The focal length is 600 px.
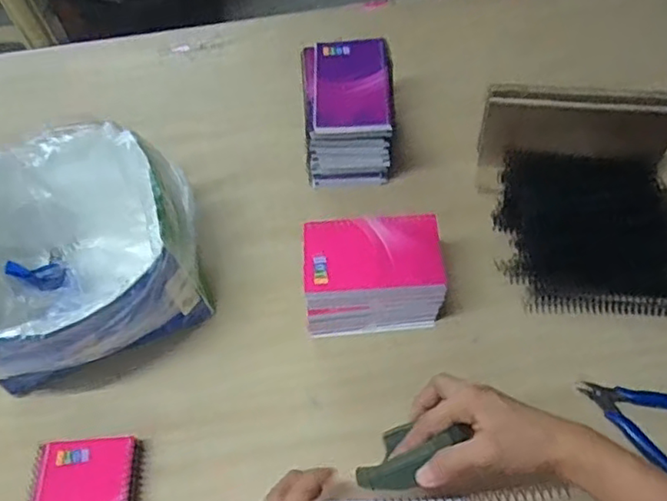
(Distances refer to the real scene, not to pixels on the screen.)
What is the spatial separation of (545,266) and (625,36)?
21.14 inches

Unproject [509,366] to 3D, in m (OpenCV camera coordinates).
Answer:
(0.179, 0.117, 0.612)

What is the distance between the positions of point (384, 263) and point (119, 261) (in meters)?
0.313

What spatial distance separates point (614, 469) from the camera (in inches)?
15.76

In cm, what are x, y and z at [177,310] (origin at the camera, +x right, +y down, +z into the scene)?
(-15.3, 5.9, 59.2)

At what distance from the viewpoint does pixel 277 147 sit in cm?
78.8

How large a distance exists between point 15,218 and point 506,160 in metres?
0.554

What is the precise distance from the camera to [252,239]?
713 mm

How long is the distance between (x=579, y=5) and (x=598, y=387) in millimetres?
668

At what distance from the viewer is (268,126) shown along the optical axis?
0.801 m

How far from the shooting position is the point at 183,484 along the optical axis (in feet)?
1.825

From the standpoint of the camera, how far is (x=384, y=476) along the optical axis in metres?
0.446

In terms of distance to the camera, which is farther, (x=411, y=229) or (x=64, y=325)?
(x=411, y=229)

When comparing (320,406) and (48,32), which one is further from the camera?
(48,32)

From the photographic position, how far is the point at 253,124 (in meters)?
0.803

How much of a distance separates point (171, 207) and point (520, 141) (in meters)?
0.401

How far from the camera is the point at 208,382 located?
59.5 cm

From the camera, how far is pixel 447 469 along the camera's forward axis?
0.429 metres

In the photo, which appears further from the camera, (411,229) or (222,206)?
(222,206)

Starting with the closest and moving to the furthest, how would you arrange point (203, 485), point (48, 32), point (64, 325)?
point (64, 325)
point (203, 485)
point (48, 32)

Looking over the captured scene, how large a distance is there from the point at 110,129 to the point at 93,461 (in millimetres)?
329

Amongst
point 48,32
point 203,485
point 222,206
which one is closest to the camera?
point 203,485

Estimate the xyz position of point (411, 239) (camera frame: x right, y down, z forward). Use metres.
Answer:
(0.075, -0.011, 0.582)
